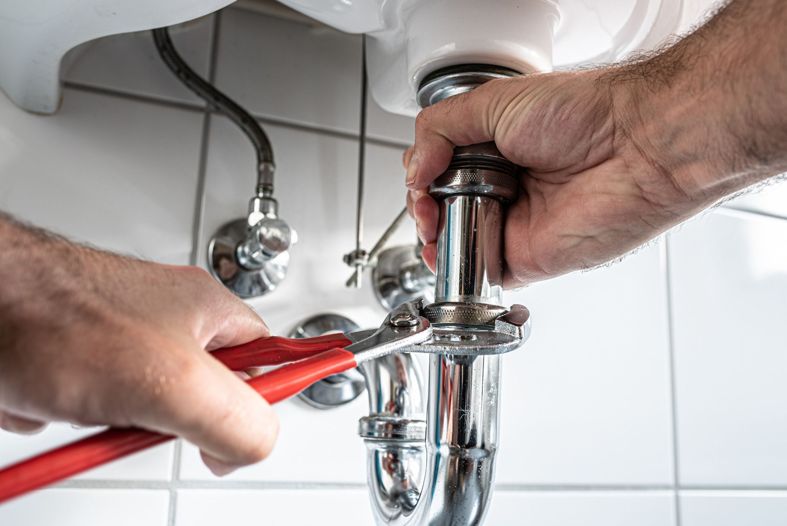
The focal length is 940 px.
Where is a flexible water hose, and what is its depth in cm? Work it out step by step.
Location: (220, 108)
Edges: (154, 29), (272, 193)
Apparent span = √((272 - 154)² + (193 - 29)²) = 202 px
True span ≈ 12.6 cm
Distance from the camera = focal length × true span / apparent span = 940 × 12.6 / 202 = 58.6 cm
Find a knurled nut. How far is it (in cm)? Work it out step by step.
Location: (475, 184)
Edges: (432, 183), (518, 186)
Apparent span = √((518 - 432)² + (186 - 183)²) = 86 px
True span ≈ 4.5 cm
Distance from the camera = focal length × true span / apparent span = 940 × 4.5 / 86 = 49.2 cm
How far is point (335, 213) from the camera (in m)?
0.643
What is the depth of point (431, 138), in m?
0.497
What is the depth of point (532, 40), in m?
0.495
